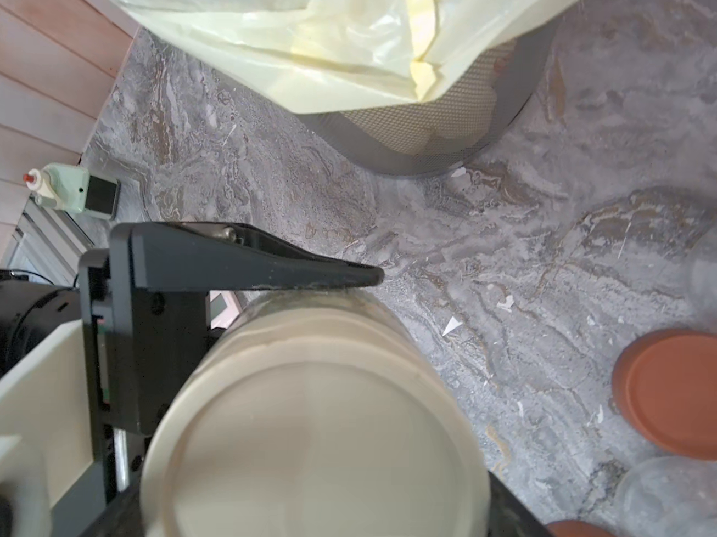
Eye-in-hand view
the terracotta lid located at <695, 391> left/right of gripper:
Right
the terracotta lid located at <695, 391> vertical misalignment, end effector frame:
Down: 88 mm
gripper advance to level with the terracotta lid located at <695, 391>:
136 mm
